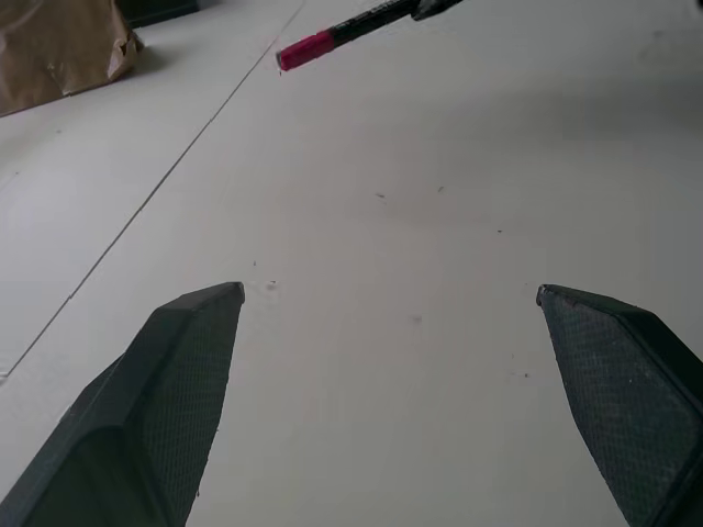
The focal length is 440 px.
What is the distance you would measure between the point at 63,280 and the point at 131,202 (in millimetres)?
63

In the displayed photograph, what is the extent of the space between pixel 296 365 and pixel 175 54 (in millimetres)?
378

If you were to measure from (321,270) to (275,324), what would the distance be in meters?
0.04

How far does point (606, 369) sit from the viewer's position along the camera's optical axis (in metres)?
0.08

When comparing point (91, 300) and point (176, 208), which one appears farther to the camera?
point (176, 208)

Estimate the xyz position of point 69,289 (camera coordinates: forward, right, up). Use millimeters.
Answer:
(222, -146, -12)

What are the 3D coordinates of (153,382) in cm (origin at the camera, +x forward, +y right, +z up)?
(6.2, -2.8, -1.7)

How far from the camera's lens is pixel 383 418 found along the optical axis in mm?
154

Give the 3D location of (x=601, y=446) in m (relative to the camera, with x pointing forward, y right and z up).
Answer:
(0.078, 0.045, -0.033)

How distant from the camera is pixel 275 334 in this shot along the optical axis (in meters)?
0.18

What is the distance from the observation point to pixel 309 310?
191mm

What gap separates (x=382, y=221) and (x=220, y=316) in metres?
0.14

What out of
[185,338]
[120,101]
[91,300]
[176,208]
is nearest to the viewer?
[185,338]

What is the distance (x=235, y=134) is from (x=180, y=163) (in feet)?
0.14

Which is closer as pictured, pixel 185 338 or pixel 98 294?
pixel 185 338

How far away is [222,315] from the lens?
88mm

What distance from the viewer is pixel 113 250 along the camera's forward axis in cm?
23.7

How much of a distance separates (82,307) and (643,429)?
0.23 metres

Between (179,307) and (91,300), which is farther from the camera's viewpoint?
(91,300)

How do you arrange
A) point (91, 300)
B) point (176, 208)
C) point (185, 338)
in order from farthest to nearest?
point (176, 208), point (91, 300), point (185, 338)

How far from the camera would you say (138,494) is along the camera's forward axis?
0.198 feet

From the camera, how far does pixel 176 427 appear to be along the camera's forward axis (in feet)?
0.22

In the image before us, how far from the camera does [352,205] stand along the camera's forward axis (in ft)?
0.76
